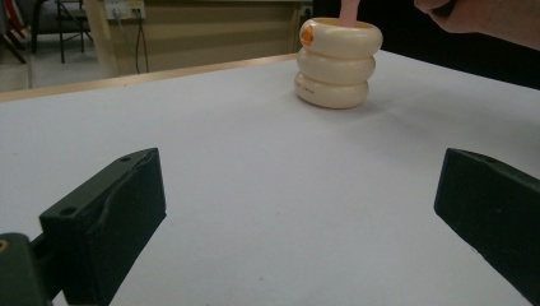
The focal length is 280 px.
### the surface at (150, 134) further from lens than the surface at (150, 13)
No

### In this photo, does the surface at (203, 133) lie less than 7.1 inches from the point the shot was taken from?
No

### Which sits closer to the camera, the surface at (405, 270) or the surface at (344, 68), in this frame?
surface at (405, 270)

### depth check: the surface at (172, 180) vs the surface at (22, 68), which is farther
surface at (22, 68)

